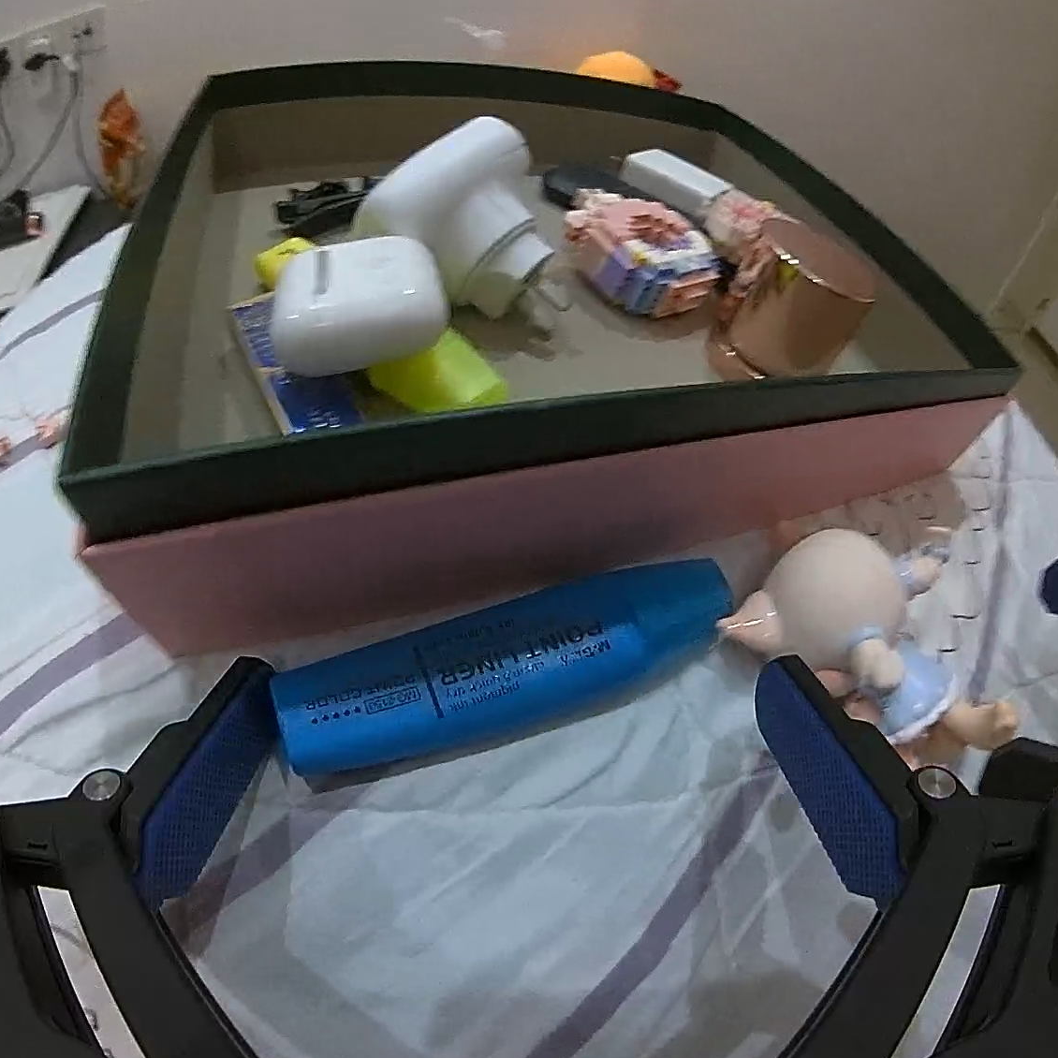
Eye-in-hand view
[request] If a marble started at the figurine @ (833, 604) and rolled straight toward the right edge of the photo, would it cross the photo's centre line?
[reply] No.
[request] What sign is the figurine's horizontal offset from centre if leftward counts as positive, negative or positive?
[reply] Negative.
